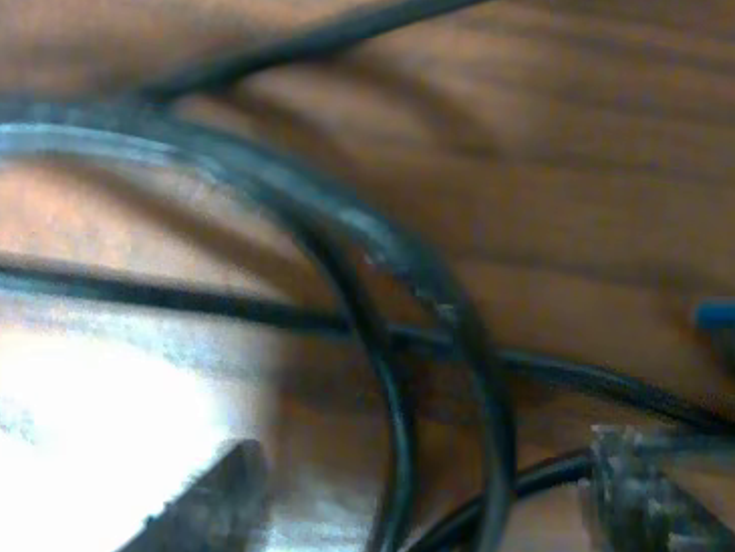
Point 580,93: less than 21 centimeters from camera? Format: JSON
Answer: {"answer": true}
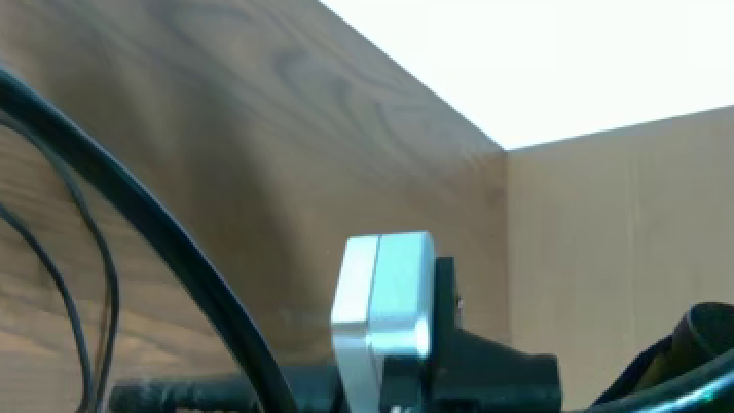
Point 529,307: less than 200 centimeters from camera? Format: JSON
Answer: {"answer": true}
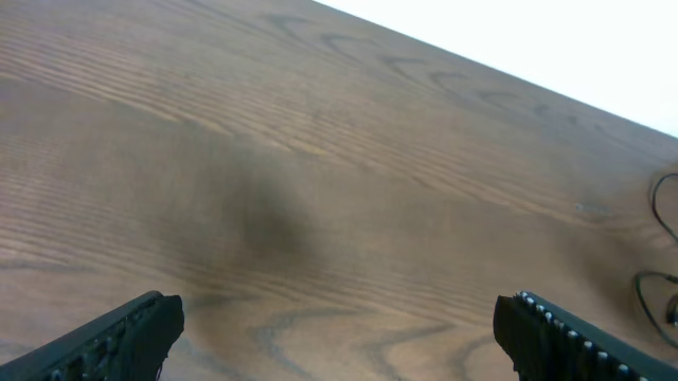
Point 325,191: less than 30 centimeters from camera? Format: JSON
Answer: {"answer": false}
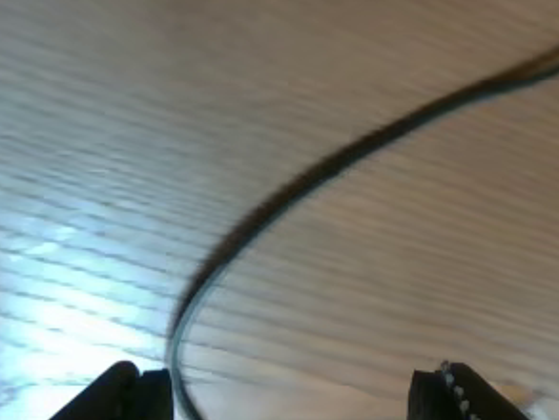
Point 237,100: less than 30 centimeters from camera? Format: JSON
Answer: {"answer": true}
